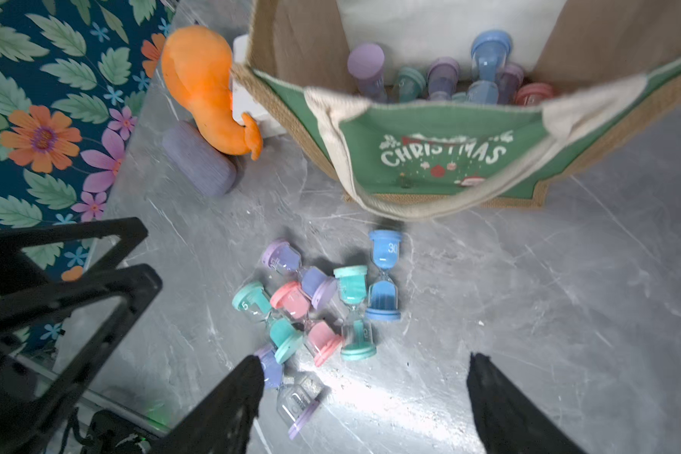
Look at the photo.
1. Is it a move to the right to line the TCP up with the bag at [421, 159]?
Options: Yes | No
Yes
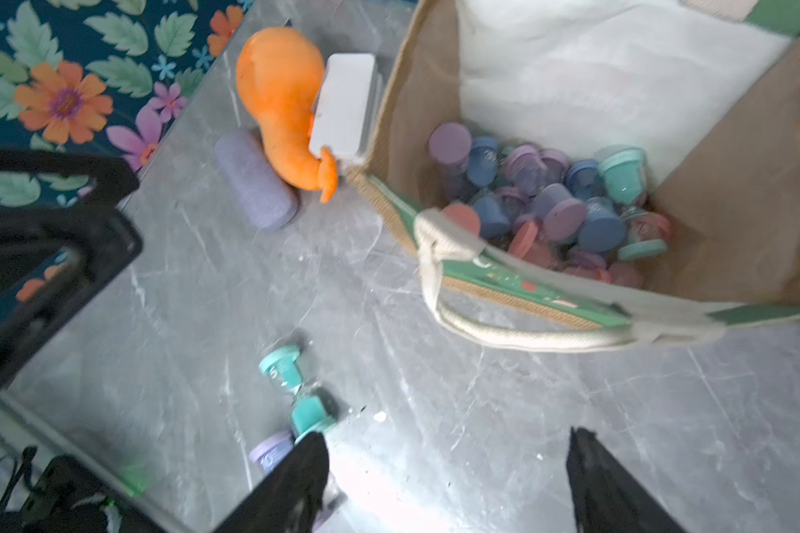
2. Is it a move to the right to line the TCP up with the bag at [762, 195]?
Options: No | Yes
Yes
